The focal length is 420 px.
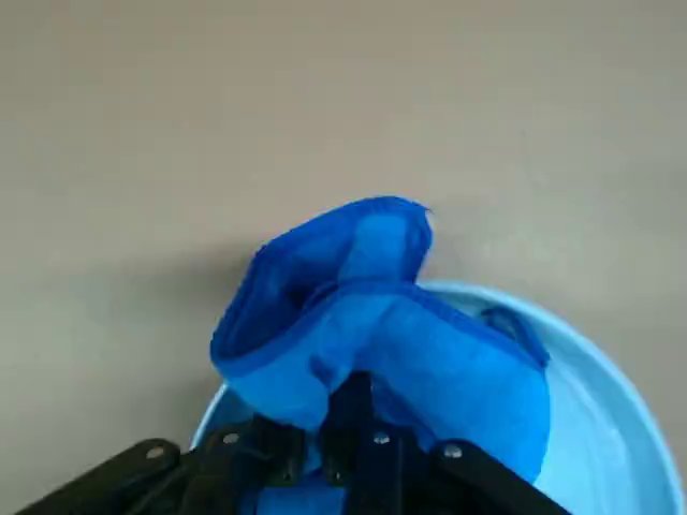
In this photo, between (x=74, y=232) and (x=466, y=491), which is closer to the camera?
(x=466, y=491)

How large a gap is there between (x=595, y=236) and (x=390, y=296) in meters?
0.117

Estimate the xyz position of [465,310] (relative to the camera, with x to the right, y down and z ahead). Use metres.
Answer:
(0.050, 0.020, 0.174)

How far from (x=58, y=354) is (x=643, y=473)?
261mm

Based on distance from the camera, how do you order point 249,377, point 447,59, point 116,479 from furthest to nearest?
1. point 447,59
2. point 249,377
3. point 116,479

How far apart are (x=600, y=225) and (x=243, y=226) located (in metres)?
0.163

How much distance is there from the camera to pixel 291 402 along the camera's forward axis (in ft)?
0.367

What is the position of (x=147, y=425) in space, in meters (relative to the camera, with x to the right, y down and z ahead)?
(-0.093, 0.076, 0.193)

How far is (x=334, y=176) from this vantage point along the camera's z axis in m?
0.191

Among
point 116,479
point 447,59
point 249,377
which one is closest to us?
point 116,479

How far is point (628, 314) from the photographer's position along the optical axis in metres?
0.184

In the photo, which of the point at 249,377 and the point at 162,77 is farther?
the point at 162,77

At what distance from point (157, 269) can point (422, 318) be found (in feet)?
0.430

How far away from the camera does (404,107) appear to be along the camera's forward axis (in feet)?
0.624

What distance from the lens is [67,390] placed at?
195 mm

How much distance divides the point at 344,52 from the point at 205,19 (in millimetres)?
68

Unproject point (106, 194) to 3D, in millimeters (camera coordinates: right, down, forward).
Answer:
(-114, -32, 196)

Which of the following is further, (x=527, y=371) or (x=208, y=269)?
(x=208, y=269)

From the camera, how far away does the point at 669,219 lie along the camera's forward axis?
0.604ft

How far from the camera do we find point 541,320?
16.4 cm

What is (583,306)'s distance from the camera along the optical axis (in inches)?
7.29

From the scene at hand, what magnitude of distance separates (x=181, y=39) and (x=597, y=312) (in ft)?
0.755

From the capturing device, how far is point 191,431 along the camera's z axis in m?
0.191
